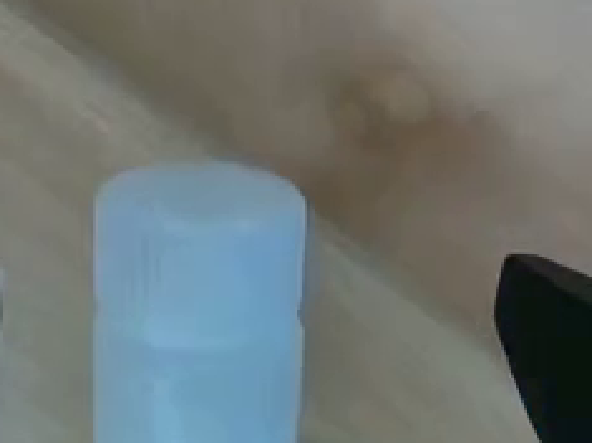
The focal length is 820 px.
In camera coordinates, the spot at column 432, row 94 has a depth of 0.19 m.
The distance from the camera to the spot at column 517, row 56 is 0.19 m.
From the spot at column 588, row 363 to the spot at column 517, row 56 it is 0.12 m.
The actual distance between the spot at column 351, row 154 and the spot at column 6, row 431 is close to 0.10 m.
